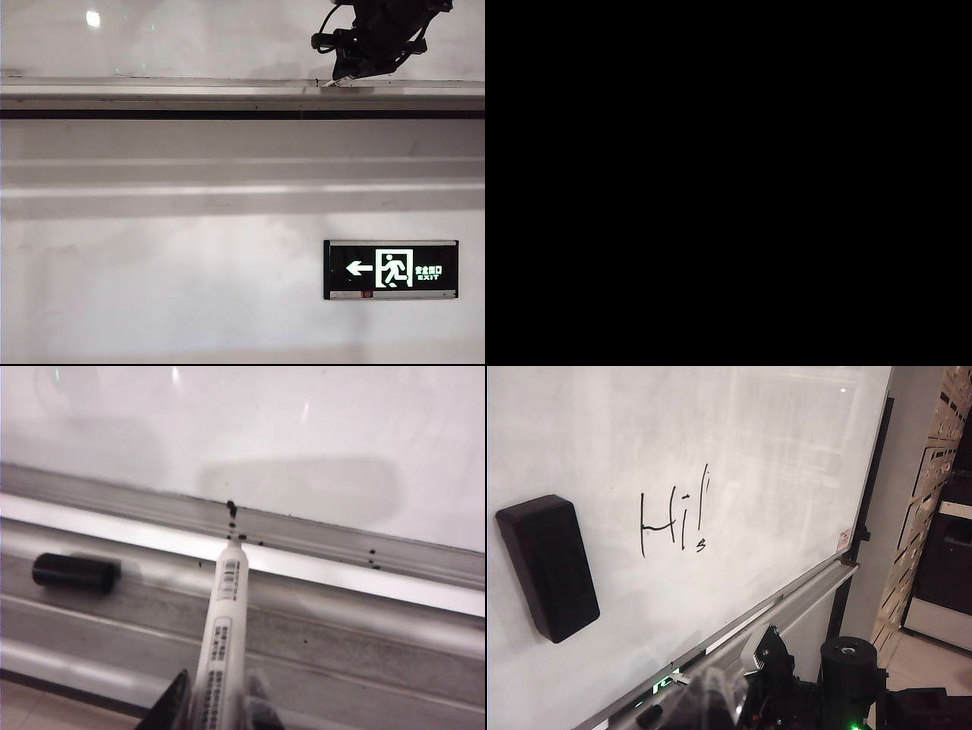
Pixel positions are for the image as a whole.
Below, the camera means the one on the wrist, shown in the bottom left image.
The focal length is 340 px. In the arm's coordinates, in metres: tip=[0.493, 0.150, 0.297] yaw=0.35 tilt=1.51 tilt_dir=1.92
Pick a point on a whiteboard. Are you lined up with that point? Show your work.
Whiteboard: pixel (303, 427)
Where the gripper would land, going straight down: (215, 693)
Offset right in the image ≈ 0.028 m
Offset up in the image ≈ 0.070 m
Image right, in the arm's axes = (cos(yaw), sin(yaw)) = (cos(0.35), sin(0.35)) = (0.939, 0.343)
Image up, in the arm's axes = (-sin(yaw), cos(yaw)) = (-0.343, 0.939)
Move = offset right × image right + offset up × image up = 0.028 × (0.939, 0.343) + 0.070 × (-0.343, 0.939) = (0.002, 0.075) m
New position = tip + move = (0.493, 0.150) + (0.002, 0.075) = (0.495, 0.225) m
Distance to move = √(0.002² + 0.075²) = 0.075 m
Lined up (within 0.02 m)? 0.075 ≥ 0.02, so no
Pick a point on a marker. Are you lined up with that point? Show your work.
Marker: pixel (226, 625)
Where the gripper would land, going straight down: (215, 693)
Offset right in the image ≈ 0.001 m
Offset up in the image ≈ 0.026 m
Image right, in the arm's axes = (cos(yaw), sin(yaw)) = (cos(0.35), sin(0.35)) = (0.939, 0.343)
Image up, in the arm's axes = (-sin(yaw), cos(yaw)) = (-0.343, 0.939)
Move = offset right × image right + offset up × image up = 0.001 × (0.939, 0.343) + 0.026 × (-0.343, 0.939) = (-0.008, 0.025) m
New position = tip + move = (0.493, 0.150) + (-0.008, 0.025) = (0.485, 0.175) m
Distance to move = √((-0.008)² + 0.025²) = 0.026 m
Lined up (within 0.02 m)? 0.026 ≥ 0.02, so no
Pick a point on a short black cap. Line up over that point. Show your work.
Short black cap: pixel (74, 573)
Where the gripper would land, going straight down: (215, 693)
Offset right in the image ≈ -0.070 m
Offset up in the image ≈ 0.063 m
Image right, in the arm's axes = (cos(yaw), sin(yaw)) = (cos(0.35), sin(0.35)) = (0.939, 0.343)
Image up, in the arm's axes = (-sin(yaw), cos(yaw)) = (-0.343, 0.939)
Move = offset right × image right + offset up × image up = -0.070 × (0.939, 0.343) + 0.063 × (-0.343, 0.939) = (-0.087, 0.035) m
New position = tip + move = (0.493, 0.150) + (-0.087, 0.035) = (0.406, 0.185) m
Distance to move = √((-0.087)² + 0.035²) = 0.094 m
Already lined up (within 0.02 m)? 0.094 ≥ 0.02, so no
